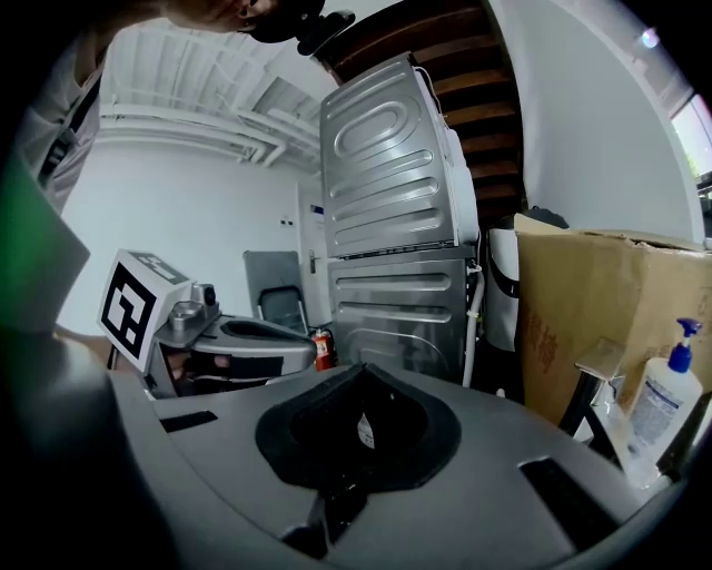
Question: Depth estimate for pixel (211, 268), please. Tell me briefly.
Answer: 129.6 cm, roughly.

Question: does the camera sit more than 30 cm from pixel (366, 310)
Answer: yes

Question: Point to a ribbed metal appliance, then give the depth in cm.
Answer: (394, 222), 48.3 cm

